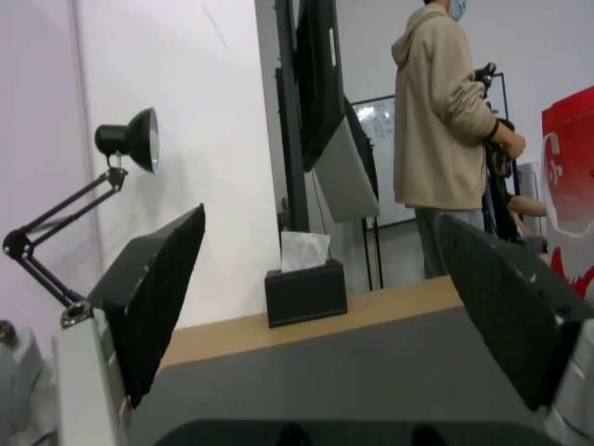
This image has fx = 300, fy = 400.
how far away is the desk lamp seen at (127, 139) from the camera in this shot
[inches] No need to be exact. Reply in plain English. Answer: From the lens, the desk lamp seen at (127, 139) is about 28 in away.
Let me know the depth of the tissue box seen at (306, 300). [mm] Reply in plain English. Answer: The camera sees the tissue box seen at (306, 300) at a depth of 737 mm.
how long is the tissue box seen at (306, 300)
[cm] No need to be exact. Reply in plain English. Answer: Lengthwise, the tissue box seen at (306, 300) comes in at around 20 cm.
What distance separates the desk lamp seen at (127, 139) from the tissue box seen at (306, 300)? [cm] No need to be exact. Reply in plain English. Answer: Between the desk lamp seen at (127, 139) and the tissue box seen at (306, 300), the distance is 52 cm.
